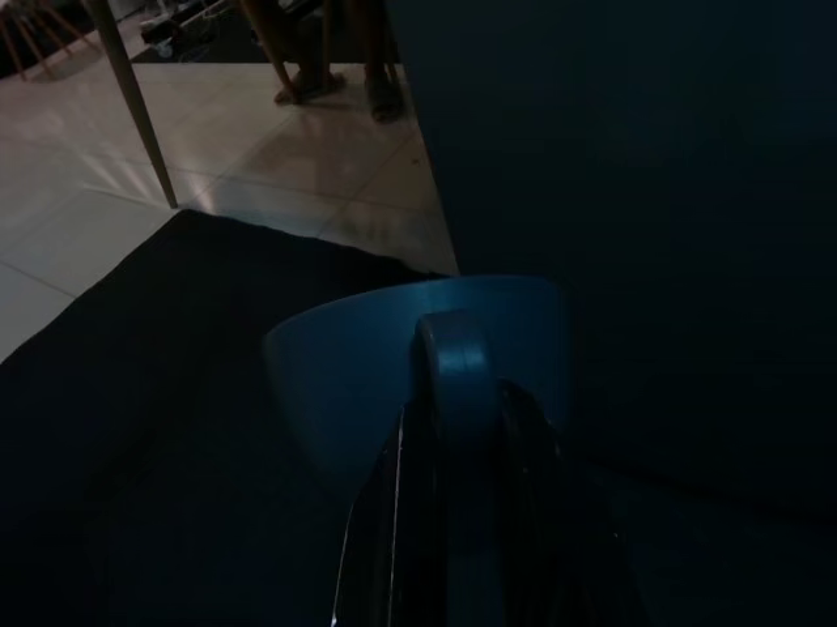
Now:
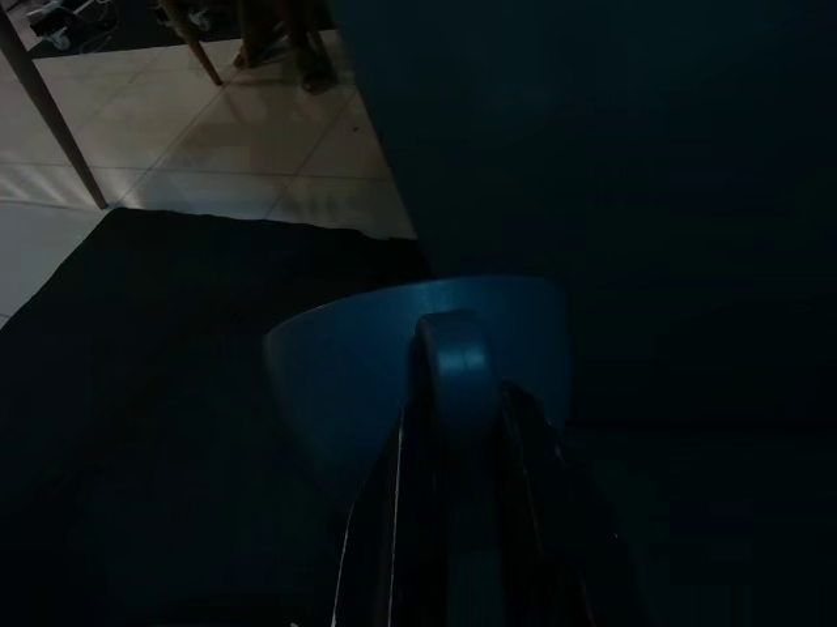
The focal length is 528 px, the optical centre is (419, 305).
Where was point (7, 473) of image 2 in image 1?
[43, 447]
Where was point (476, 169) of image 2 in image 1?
[516, 225]
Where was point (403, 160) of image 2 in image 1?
[444, 208]
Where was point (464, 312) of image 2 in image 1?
on the gripper
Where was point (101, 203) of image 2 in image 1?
[172, 203]
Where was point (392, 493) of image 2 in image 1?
on the gripper
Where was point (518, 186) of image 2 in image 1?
[557, 248]
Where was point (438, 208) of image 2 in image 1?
[475, 258]
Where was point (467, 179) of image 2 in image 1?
[506, 234]
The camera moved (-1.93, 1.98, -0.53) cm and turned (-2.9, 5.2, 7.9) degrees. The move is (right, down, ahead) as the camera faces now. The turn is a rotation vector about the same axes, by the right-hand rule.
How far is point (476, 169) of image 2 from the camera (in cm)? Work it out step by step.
Same point in image 1: (516, 225)
Lens distortion: small
Corrected for the turn = (516, 225) rotated by (2.9, -5.2, -7.9) degrees = (454, 189)
Disparity in x = 454 - 476 = -22 px
Pixels from centre = 454 - 419 = 35 px
Depth = (focal length * move right - pixels from centre * move ahead) / disparity = (528 * (-1.93) - 35 * (-0.53)) / (-22) = (-1019.04 - (-18.55)) / (-22) = -1000.49 / (-22) = 45.5 cm
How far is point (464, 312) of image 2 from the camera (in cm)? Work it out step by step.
Same point in image 1: it moves with the camera, so can't triangulate
Depth ~ 10.2 cm
